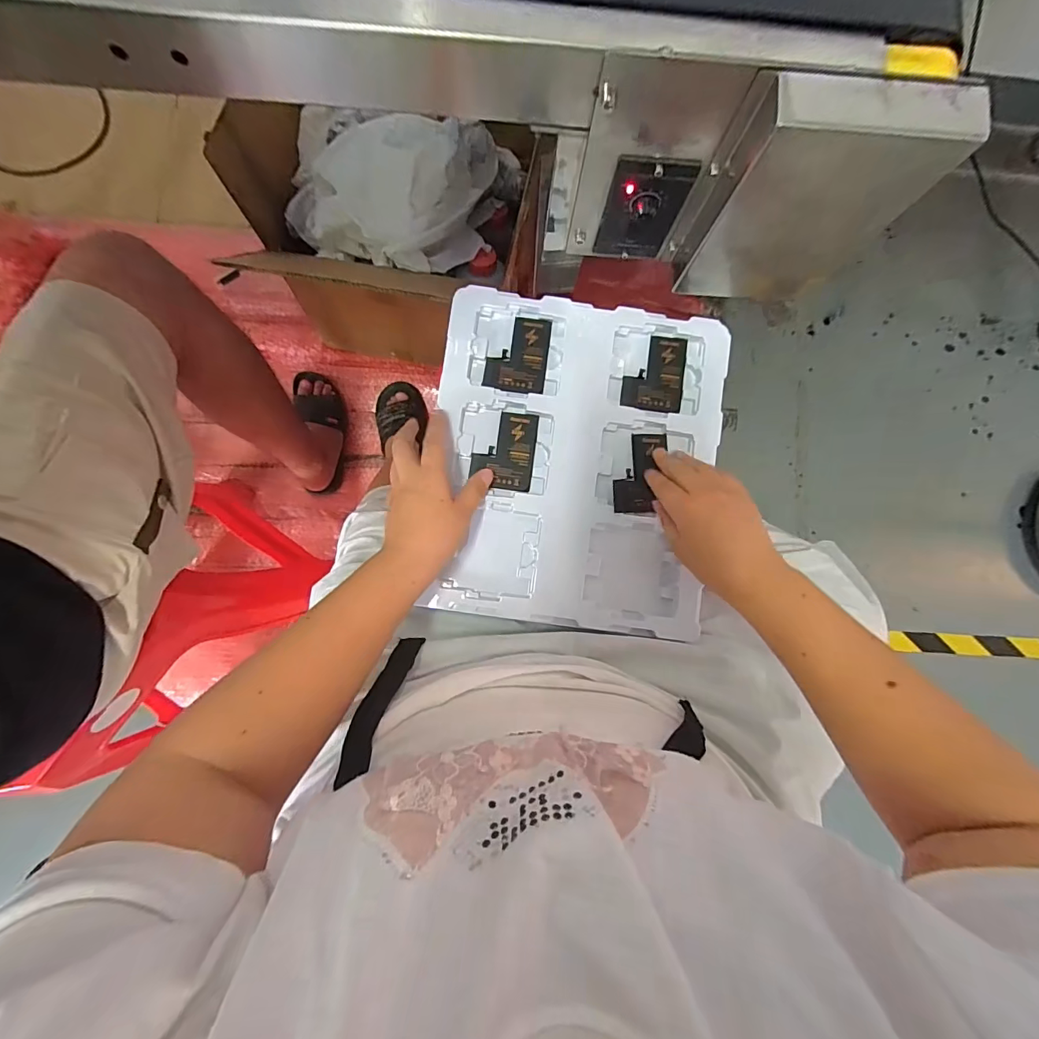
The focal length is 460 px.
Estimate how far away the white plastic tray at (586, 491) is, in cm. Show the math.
Edge pixels: (590, 304), (552, 627)
True size ≈ 31.8 cm
Apparent size = √((590 − 552)² + (627 − 304)²) = 325 px
Depth = focal length × true size ÷ apparent size = 460 × 31.8 ÷ 325 = 45.0 cm
